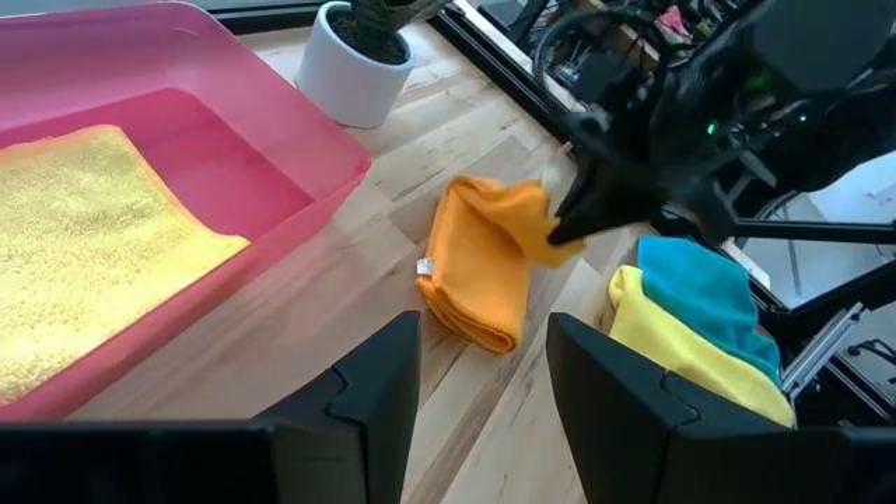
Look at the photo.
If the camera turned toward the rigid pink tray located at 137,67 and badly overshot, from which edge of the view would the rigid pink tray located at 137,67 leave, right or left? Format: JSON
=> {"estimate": "right"}
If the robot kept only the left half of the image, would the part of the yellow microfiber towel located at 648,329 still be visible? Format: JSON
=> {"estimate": "no"}
